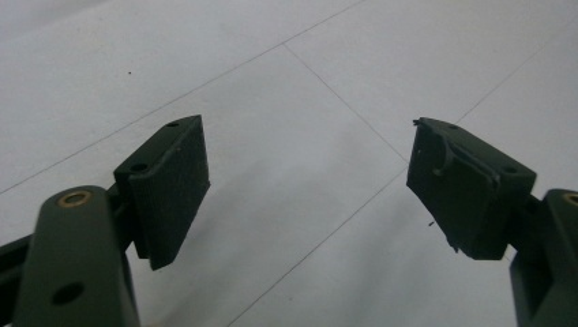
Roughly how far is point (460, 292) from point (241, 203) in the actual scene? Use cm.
I'd say 9.2 centimeters.
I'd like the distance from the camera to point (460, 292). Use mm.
The camera is 113 millimeters from point (460, 292).
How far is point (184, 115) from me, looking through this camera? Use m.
The camera is 0.137 meters from point (184, 115).
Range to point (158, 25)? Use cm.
Depth: 16.0 centimeters.
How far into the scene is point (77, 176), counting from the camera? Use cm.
Roughly 11.9 centimeters.
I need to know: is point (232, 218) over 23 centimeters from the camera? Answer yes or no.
no
